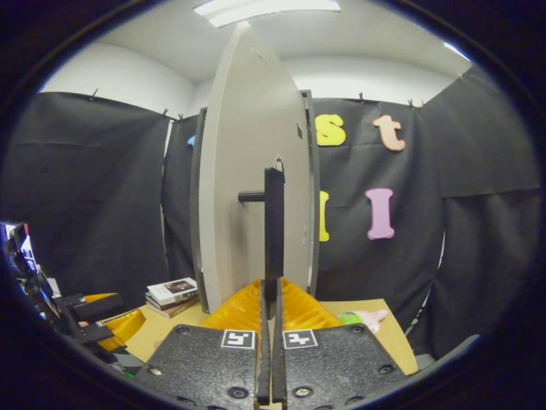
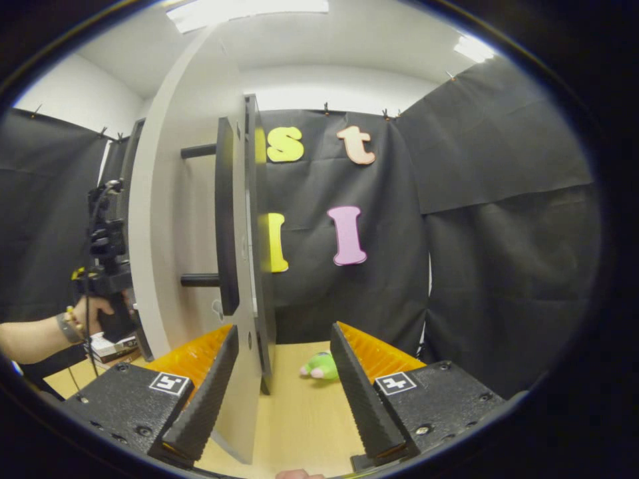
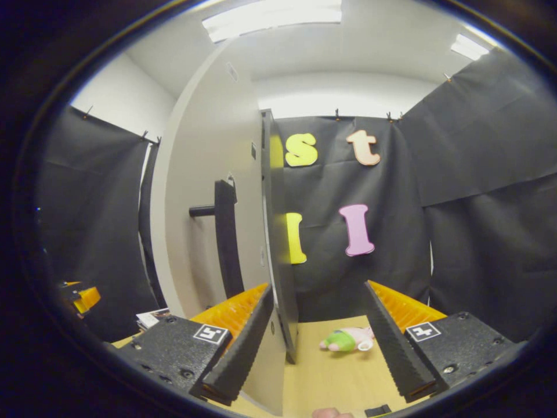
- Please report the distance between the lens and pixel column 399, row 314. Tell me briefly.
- Roughly 2.9 inches from the viewpoint.
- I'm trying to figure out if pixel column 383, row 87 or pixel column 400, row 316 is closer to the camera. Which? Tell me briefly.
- Going with pixel column 400, row 316.
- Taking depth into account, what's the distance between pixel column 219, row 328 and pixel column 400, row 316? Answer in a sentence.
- It's about 3.9 inches.
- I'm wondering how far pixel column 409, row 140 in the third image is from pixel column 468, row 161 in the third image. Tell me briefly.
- Looks like 17.4 inches.
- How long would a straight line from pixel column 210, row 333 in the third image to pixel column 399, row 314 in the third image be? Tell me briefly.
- roughly 4.0 inches
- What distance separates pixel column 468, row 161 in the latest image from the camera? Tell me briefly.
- 17.8 inches from the camera.
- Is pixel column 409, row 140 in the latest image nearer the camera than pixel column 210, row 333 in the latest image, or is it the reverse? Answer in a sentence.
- Pixel column 210, row 333 in the latest image is nearer.
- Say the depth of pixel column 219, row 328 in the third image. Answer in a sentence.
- The depth is 2.9 inches.
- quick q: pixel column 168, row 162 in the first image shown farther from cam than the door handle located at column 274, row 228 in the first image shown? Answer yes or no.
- yes
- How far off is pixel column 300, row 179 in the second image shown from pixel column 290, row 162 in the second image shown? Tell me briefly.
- Looks like 4.4 inches.
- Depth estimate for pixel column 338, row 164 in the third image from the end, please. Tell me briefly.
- Close to 36.8 inches.
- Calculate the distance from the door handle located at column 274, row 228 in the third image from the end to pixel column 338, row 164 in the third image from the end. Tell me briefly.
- About 36.2 inches.
